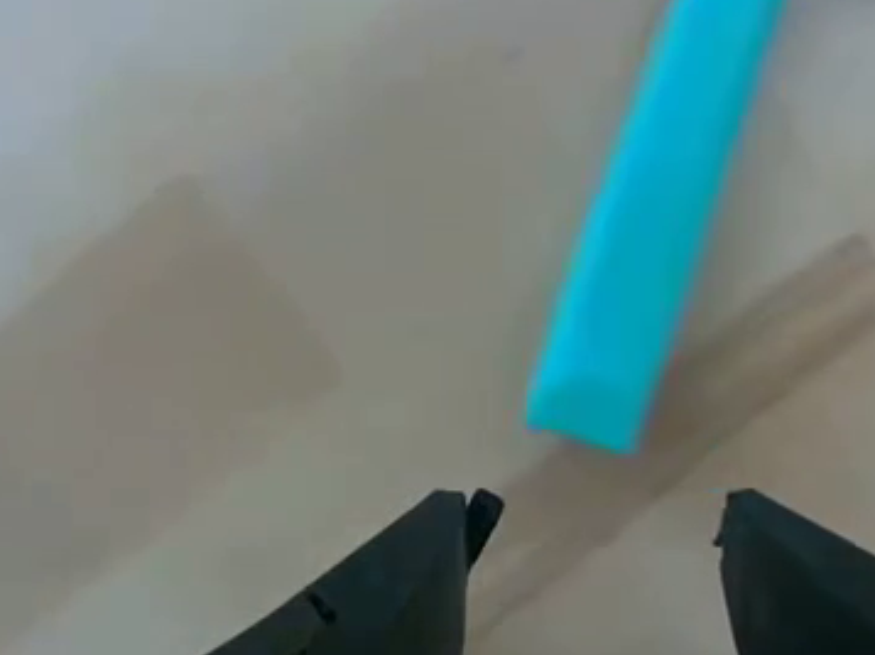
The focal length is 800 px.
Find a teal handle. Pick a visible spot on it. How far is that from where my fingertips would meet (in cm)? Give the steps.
Where the fingertips would meet: at (613, 535), depth ≈ 10.9 cm
Teal handle: at (648, 224), depth ≈ 12.1 cm
Forward = object depth − fingertip depth = 12.1 − 10.9 = 1.2 cm
Right of the fingertips ≈ 0.6 cm
Down from the fingertips ≈ -4.5 cm
Straight-line distance = √(forward² + right² + down²) = √(1.2² + 0.6² + (-4.5)²) = 4.7 cm
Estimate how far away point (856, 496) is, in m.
0.14
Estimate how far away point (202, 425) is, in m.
0.14
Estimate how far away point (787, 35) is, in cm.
12.4
